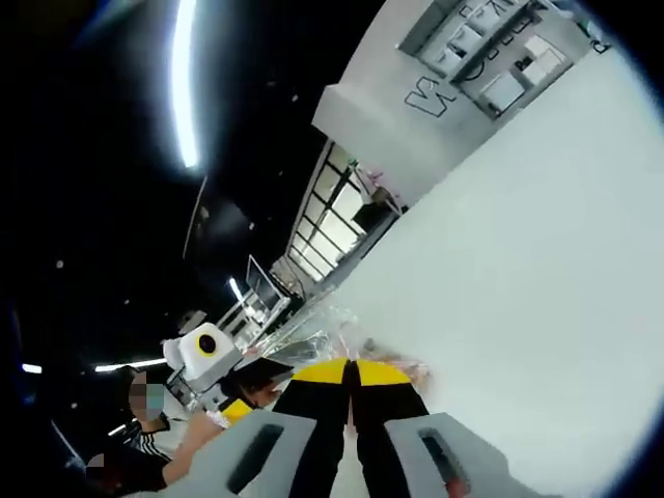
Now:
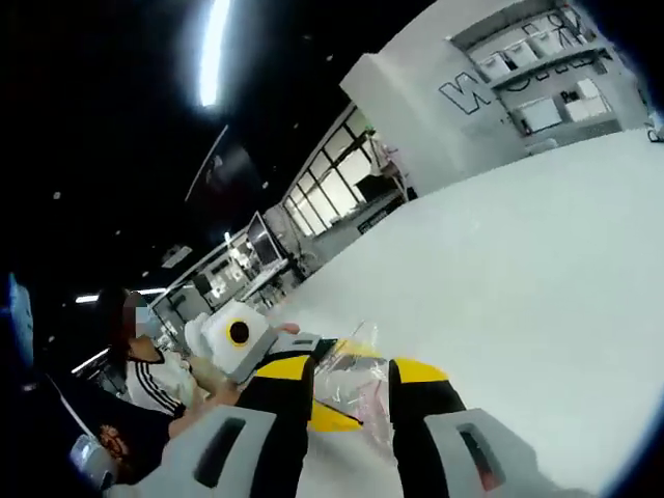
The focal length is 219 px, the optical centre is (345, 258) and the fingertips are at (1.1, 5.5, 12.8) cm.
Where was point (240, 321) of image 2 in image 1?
[207, 334]
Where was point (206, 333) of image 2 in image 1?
[180, 346]
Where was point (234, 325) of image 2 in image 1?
[202, 337]
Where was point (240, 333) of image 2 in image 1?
[207, 345]
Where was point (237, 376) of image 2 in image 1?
[202, 381]
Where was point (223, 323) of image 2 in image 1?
[193, 335]
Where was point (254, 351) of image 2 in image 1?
[222, 363]
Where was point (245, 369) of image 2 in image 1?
[212, 376]
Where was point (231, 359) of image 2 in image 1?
[200, 366]
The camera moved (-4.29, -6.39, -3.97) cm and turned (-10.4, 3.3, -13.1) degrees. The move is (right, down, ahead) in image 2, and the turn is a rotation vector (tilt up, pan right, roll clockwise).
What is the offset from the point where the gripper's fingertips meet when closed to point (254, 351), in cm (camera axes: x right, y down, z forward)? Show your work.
Match in image 1: (222, 363)
Lens distortion: noticeable, but triangulation still works here
Without the rotation = (222, 363) rotated by (10.4, -3.3, 13.1) degrees = (196, 290)
Disparity in y = 290 - 351 = -61 px
Pixels from centre = 290 - 258 = 32 px
Depth = (focal length × move down - pixels from centre × move ahead) / disparity = (219 × (-6.39) - 32 × (-3.97)) / (-61) = (-1399.41 - (-127.04)) / (-61) = -1272.37 / (-61) = 20.9 cm
Right of the camera ≈ -9.8 cm
Down from the camera ≈ 10.1 cm
From the fingertips = (right, down, depth) - fingertips = (-9.8, 10.1, 20.9) - (1.1, 5.5, 12.8) = (-10.9, 4.6, 8.1) cm
Would closing now pinch that exact spot? no
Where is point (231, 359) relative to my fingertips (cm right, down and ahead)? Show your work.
Match in image 1: (200, 366)
Lens distortion: noticeable, but triangulation still works here
Without the rotation = (200, 366) rotated by (10.4, -3.3, 13.1) degrees = (174, 288)
Disparity in y = 288 - 359 = -71 px
Pixels from centre = 288 - 258 = 30 px
Depth = (focal length × move down - pixels from centre × move ahead) / disparity = (219 × (-6.39) - 30 × (-3.97)) / (-71) = (-1399.41 - (-119.1)) / (-71) = -1280.31 / (-71) = 18.0 cm
Right of the camera ≈ -11.3 cm
Down from the camera ≈ 10.1 cm
From the fingertips = (right, down, depth) - fingertips = (-11.3, 10.1, 18.0) - (1.1, 5.5, 12.8) = (-12.4, 4.6, 5.2) cm
Would closing now pinch that exact spot? no
